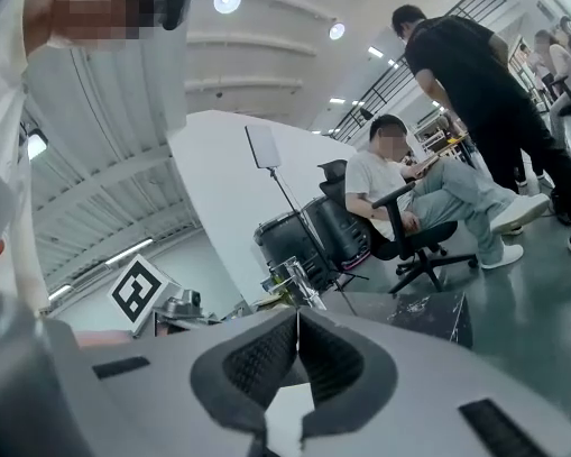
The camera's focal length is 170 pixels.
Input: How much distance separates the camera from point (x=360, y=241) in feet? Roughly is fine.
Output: Close to 7 ft.
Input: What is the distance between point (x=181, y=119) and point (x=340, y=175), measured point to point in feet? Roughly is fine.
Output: 5 ft or so.
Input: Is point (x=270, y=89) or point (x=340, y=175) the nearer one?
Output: That would be point (x=340, y=175).
